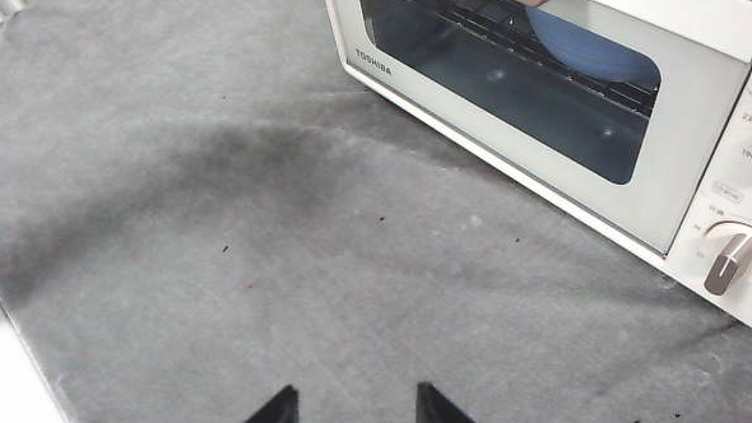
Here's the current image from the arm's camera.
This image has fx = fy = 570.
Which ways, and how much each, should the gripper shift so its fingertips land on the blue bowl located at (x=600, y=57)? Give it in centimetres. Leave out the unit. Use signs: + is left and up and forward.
[-11.9, +6.5, +19.3]
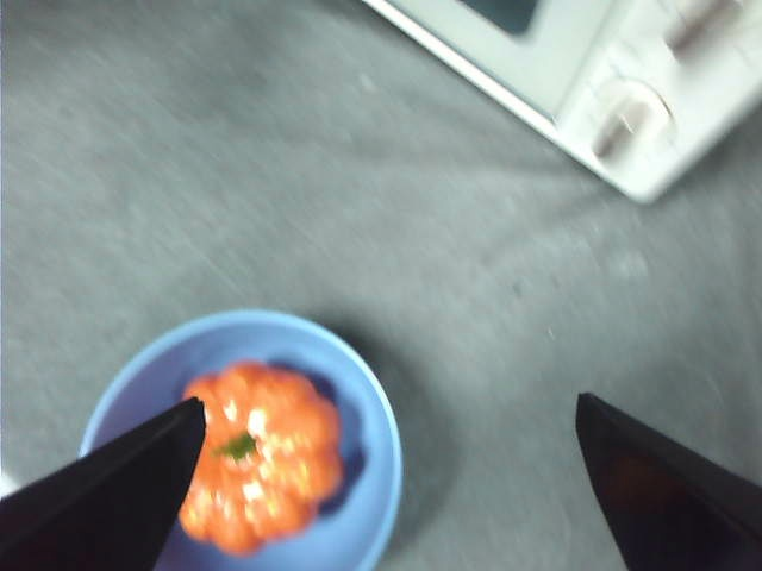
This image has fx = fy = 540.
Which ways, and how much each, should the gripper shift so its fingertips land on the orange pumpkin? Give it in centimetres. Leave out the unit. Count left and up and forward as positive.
[+5.2, -7.9, +7.7]
